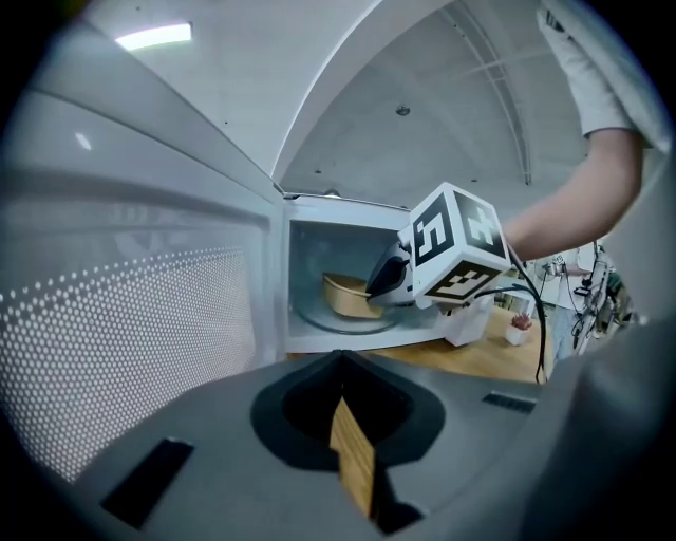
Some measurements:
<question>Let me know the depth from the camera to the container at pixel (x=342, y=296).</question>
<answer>Roughly 26.1 centimeters.</answer>
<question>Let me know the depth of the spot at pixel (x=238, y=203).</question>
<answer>Roughly 8.9 centimeters.</answer>
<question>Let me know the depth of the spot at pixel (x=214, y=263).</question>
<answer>Roughly 8.6 centimeters.</answer>
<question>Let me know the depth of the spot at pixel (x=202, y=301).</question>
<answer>Roughly 7.6 centimeters.</answer>
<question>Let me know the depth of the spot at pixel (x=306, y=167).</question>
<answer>Roughly 401.5 centimeters.</answer>
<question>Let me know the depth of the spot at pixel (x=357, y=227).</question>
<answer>Roughly 22.6 centimeters.</answer>
